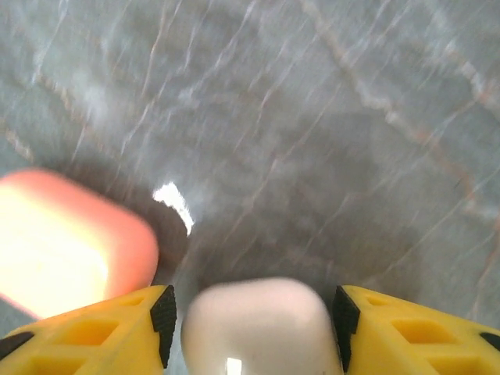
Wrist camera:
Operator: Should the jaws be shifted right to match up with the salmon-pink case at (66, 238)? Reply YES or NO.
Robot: NO.
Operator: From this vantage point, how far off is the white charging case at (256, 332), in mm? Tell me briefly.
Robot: Roughly 81 millimetres.
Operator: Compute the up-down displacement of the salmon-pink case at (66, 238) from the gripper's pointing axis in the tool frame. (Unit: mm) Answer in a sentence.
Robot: I'd say 20 millimetres up.
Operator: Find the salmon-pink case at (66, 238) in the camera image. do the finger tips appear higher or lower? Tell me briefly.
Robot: The finger tips are lower in the camera image.
